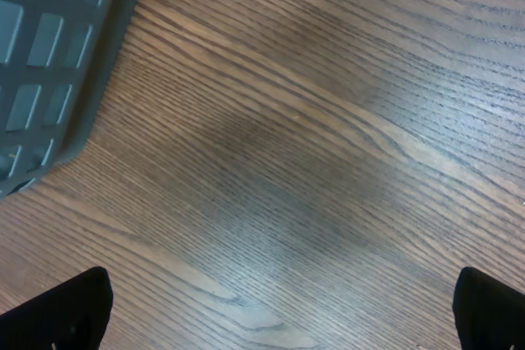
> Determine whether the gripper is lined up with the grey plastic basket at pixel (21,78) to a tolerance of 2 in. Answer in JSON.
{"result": false}
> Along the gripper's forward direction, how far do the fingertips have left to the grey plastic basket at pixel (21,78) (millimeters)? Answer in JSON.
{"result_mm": 91}
